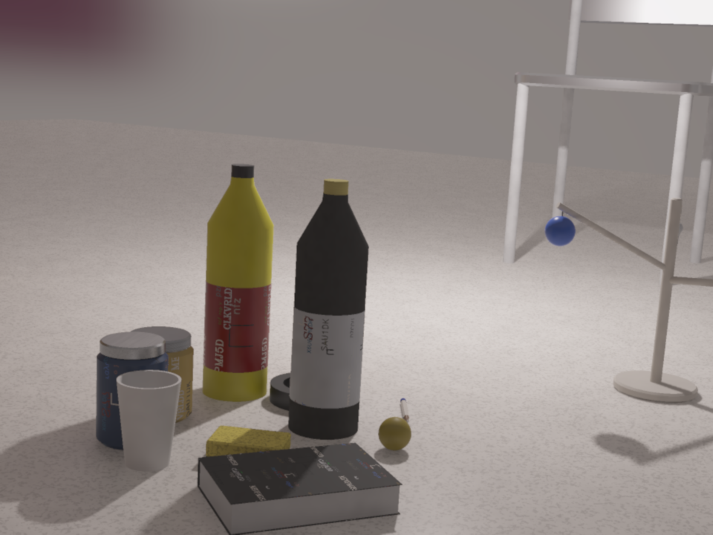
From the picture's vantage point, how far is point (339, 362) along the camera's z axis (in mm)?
1242

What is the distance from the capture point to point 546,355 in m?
1.703

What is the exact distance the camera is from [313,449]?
113.3 cm

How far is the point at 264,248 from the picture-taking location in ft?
4.452

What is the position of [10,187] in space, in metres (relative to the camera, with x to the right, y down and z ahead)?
(-1.137, -0.263, 3.408)

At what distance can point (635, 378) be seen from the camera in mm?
1548

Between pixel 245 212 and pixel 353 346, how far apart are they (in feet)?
0.780

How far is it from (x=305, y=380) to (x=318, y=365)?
0.027 metres

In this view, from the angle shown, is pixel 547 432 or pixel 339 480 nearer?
pixel 339 480

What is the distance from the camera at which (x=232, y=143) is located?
5.876 m

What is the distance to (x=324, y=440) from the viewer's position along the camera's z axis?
125.6 centimetres

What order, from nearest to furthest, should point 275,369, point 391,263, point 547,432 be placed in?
point 547,432
point 275,369
point 391,263

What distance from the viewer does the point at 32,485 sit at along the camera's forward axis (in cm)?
107.5

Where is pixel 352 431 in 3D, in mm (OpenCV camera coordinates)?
(-5, 201, 1275)

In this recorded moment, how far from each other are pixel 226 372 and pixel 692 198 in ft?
10.982

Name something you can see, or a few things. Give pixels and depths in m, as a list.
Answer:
- ball [560, 231]: 1.443 m

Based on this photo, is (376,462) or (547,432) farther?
(547,432)

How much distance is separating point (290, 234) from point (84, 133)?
352.7cm
